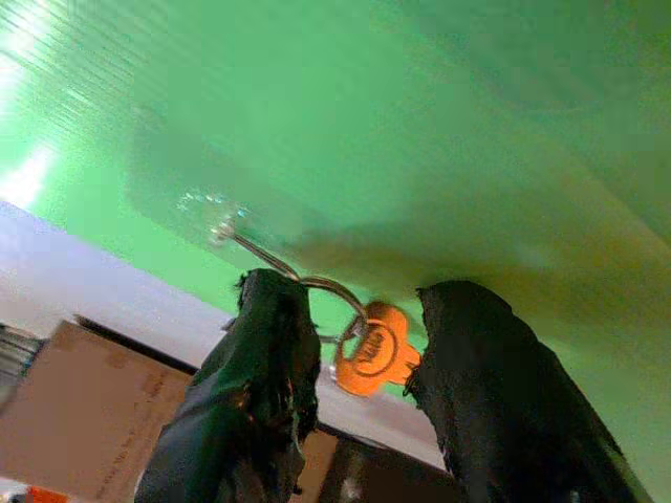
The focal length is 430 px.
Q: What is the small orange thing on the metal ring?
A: It looks like a key or key-shaped tag with an orange head.
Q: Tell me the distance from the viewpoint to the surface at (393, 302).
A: 11.2 cm
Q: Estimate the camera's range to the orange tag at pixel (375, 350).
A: 10.6 cm
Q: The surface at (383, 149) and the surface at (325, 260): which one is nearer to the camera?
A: the surface at (383, 149)
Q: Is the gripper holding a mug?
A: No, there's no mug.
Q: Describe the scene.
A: Two dark, worn gripper fingers are on either side of a small orange item on a metal ring, in front of a smooth green surface. The ring hangs from a metal hook on a clear mount. Brown cardboard and other clutter are blurry in the lower left.
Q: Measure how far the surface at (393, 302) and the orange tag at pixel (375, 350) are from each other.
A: 1.4 cm
